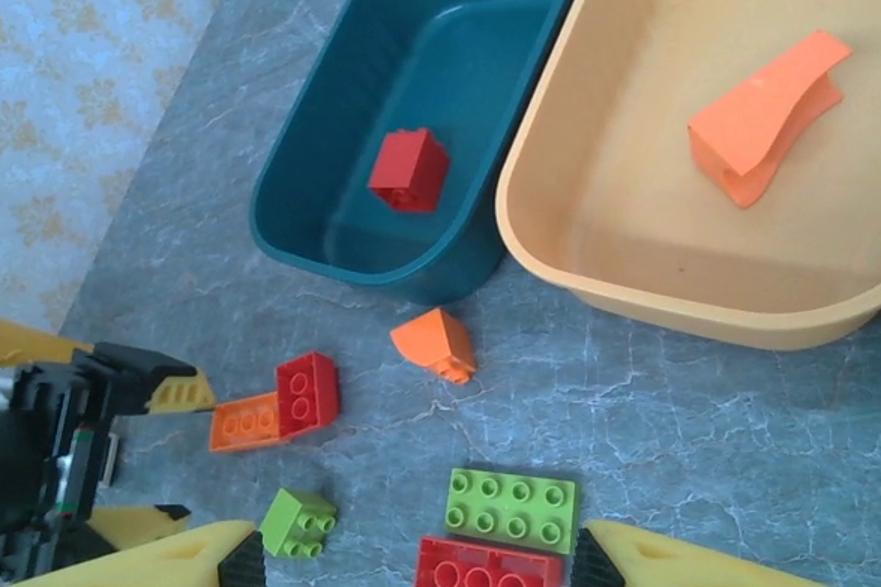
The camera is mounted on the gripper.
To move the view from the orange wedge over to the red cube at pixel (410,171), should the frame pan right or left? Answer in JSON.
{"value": "left"}
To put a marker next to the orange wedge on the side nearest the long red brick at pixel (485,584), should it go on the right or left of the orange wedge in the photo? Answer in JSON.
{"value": "left"}
